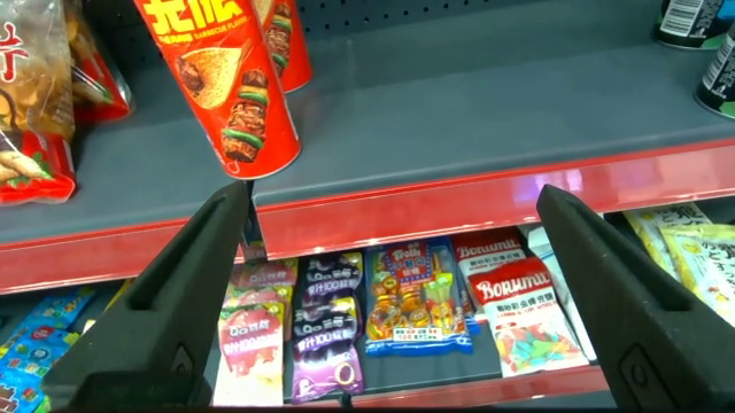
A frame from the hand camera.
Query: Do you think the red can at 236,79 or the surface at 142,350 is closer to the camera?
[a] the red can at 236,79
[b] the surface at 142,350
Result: b
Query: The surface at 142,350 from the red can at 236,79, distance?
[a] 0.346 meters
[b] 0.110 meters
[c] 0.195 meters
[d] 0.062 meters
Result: c
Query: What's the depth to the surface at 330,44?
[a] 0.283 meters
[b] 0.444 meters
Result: b
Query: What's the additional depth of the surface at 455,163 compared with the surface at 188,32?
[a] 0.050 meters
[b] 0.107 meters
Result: a
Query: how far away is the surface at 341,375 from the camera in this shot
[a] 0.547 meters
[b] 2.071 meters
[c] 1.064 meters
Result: a
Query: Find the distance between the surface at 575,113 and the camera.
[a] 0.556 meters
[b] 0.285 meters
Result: b
